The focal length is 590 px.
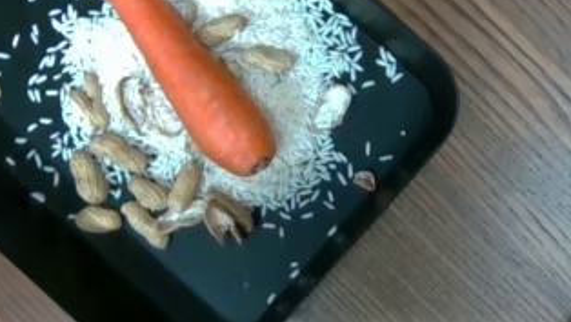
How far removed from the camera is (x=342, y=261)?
0.277m

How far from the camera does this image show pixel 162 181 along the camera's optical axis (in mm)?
288

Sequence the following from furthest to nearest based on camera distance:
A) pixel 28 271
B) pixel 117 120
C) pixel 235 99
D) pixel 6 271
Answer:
pixel 6 271 > pixel 117 120 > pixel 28 271 > pixel 235 99

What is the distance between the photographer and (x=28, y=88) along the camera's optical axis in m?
0.305

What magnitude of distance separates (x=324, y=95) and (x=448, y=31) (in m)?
0.062

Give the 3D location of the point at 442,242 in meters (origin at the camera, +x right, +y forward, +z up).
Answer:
(0.073, 0.265, -0.038)

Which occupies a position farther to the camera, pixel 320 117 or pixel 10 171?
pixel 10 171

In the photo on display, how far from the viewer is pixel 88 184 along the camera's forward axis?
0.967 feet

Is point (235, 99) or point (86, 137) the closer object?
point (235, 99)

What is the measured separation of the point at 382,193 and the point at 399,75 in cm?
5.4

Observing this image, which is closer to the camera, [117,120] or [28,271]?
[28,271]

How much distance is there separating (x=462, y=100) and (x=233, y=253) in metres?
0.128

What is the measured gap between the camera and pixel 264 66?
0.875 ft

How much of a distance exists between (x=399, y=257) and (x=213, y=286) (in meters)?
0.090

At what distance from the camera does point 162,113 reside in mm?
285

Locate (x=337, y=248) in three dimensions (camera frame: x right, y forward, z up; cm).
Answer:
(2.4, 27.1, -4.0)

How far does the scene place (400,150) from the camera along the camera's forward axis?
265mm

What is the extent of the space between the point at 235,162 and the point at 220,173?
38 millimetres

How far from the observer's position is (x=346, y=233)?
27.1 cm

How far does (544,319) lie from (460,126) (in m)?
0.097

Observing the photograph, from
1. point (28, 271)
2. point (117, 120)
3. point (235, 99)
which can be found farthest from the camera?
point (117, 120)

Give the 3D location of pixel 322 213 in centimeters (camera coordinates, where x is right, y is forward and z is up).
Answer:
(1.8, 27.4, -2.5)

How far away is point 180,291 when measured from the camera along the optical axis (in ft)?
0.964
